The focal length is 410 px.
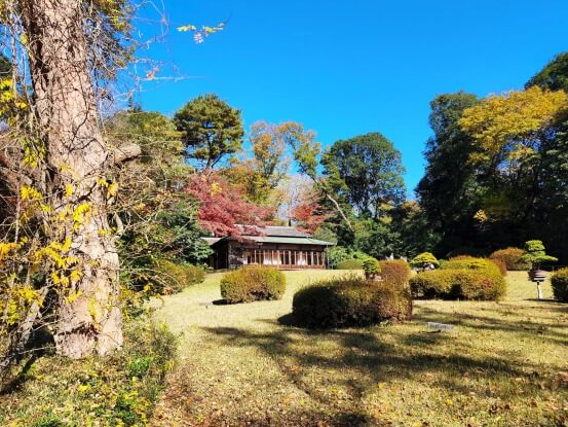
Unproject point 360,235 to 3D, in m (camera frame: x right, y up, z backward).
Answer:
(7.23, -2.06, -39.10)

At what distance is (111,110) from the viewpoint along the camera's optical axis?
15.1ft

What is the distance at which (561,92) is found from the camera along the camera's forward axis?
28.2 meters

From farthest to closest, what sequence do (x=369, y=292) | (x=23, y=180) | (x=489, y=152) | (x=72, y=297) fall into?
(x=489, y=152) → (x=369, y=292) → (x=23, y=180) → (x=72, y=297)

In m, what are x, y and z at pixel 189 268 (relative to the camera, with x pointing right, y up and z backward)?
(-5.23, -3.00, -22.27)

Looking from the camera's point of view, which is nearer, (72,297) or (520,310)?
(72,297)

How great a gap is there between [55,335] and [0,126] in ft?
17.4

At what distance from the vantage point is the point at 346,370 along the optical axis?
556 cm

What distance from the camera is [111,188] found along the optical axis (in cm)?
318

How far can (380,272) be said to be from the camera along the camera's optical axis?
18497 millimetres

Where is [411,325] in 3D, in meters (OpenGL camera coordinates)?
(2.66, -2.35, -8.61)

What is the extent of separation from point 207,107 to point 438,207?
2179 centimetres

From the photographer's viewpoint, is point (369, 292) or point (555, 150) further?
point (555, 150)

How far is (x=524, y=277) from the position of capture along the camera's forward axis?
60.8ft

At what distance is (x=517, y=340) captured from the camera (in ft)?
22.9

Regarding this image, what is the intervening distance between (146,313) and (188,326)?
12.9 ft

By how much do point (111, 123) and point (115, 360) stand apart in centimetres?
306

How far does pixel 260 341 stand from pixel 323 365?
212 cm

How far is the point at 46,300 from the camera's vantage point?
4442 millimetres

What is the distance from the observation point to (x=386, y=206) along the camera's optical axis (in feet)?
142

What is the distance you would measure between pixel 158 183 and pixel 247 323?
5448mm

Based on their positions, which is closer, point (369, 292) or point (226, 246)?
point (369, 292)

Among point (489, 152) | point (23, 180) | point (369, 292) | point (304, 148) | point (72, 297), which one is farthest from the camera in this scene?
point (304, 148)
